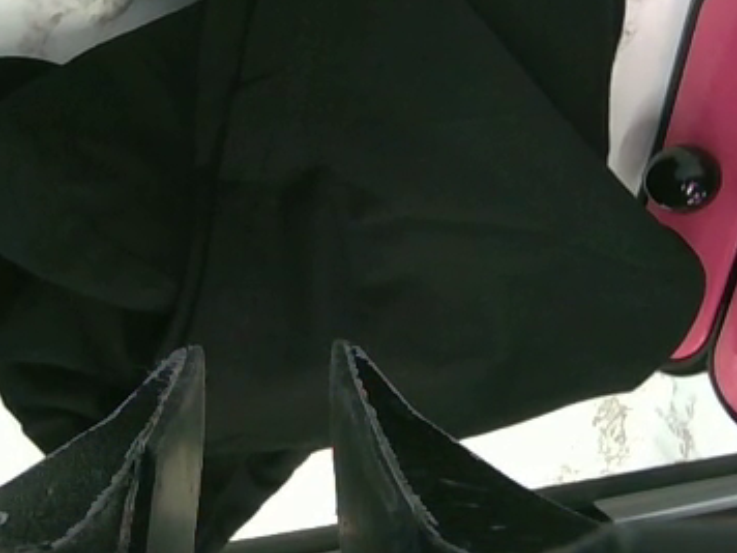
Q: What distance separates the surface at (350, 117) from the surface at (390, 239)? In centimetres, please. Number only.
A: 5.2
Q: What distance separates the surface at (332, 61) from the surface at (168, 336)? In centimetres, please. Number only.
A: 9.8
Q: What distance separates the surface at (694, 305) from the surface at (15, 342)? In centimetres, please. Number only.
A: 26.4
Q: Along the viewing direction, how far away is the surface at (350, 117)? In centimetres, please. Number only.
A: 24.0
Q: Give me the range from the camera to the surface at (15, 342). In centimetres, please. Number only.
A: 24.5
